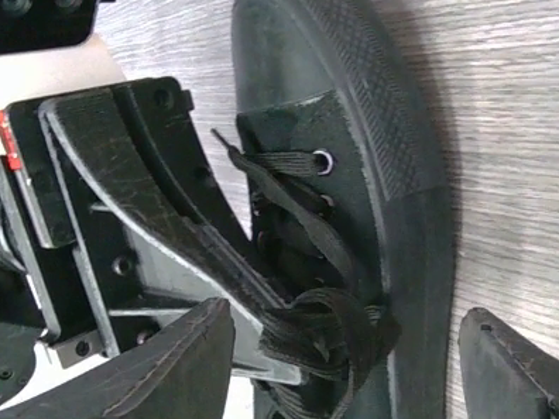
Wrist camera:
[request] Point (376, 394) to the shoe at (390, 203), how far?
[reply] 6.9 centimetres
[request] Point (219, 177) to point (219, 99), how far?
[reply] 4.5 centimetres
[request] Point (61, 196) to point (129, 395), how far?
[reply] 14.3 centimetres
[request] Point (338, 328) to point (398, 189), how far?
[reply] 4.9 centimetres
